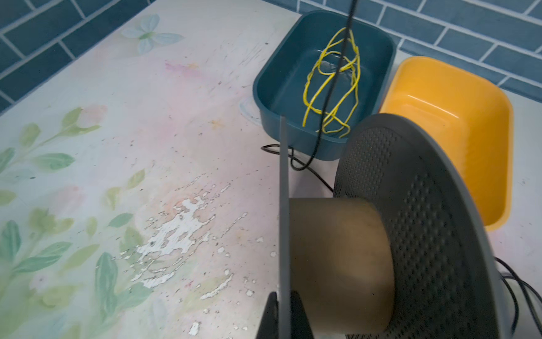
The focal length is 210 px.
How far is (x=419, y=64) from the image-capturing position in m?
0.332

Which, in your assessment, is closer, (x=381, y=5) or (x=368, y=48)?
(x=368, y=48)

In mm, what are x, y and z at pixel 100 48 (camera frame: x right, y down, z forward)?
(-310, -205, 415)

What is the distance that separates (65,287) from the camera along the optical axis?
236 mm

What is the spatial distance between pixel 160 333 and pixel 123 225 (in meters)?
0.128

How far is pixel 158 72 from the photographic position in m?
0.392

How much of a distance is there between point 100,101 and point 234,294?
352mm

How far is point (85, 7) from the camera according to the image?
441 millimetres

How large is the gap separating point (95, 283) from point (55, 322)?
0.148ft

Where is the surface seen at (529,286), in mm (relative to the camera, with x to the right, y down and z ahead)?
(325, 137, 236)

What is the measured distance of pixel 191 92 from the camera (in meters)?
0.371

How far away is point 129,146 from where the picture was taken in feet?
1.049

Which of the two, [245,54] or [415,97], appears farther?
[245,54]

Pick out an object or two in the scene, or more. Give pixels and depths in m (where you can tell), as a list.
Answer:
- spool (336, 261)
- teal bin (275, 91): 0.356 m

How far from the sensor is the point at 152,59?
40.6 centimetres

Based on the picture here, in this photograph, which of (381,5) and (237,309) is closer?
(237,309)

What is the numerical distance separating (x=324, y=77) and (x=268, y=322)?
390mm

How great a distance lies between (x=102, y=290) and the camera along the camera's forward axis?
0.768 feet
